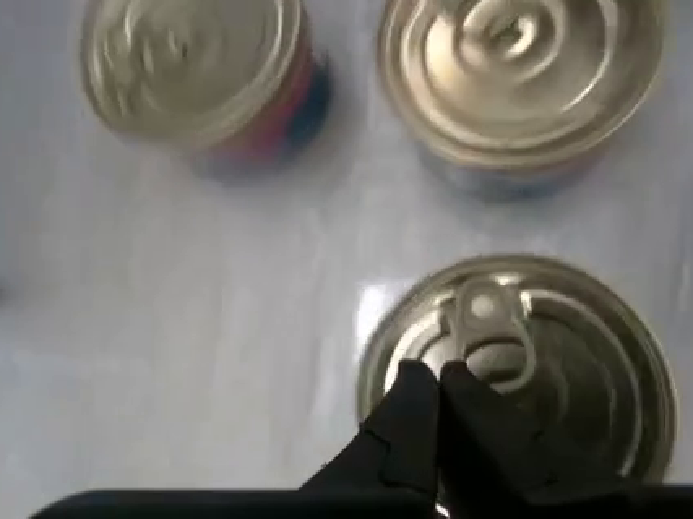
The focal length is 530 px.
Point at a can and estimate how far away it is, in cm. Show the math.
Location: (520, 75)
Endpoints: (390, 97), (645, 97)
Apparent size = 645 - 390 = 255 px
Real size ~ 7.6 cm
Distance = focal length * real size / apparent size = 530 * 7.6 / 255 = 15.8 cm
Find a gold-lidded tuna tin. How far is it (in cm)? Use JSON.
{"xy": [510, 313], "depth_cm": 13.6}
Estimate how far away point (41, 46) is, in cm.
25.9
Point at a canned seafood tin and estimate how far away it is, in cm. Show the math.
Location: (206, 81)
Endpoints: (85, 85), (328, 85)
Apparent size = 328 - 85 = 243 px
Real size ~ 9.1 cm
Distance = focal length * real size / apparent size = 530 * 9.1 / 243 = 19.8 cm
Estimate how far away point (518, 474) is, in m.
0.06
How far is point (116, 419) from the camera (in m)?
0.22
